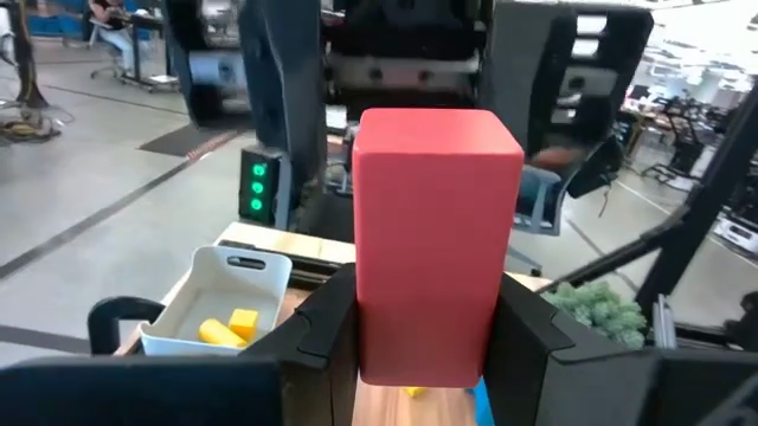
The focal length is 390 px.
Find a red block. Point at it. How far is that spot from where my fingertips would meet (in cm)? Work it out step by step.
Where the fingertips would meet: at (417, 283), depth: about 11.0 cm
Red block: at (438, 157), depth: about 7.2 cm
Forward = object depth - fingertip depth = 7.2 - 11.0 = -3.8 cm
Right of the fingertips: about 0.1 cm
Down from the fingertips: about -3.0 cm
Straight-line distance = sqrt(forward^2 + right^2 + down^2) = sqrt((-3.8)^2 + 0.1^2 + (-3.0)^2) = 4.8 cm
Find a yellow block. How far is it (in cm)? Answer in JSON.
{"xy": [243, 321], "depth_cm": 50.4}
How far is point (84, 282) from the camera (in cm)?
174.2
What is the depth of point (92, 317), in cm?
47.2
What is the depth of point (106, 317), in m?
0.476
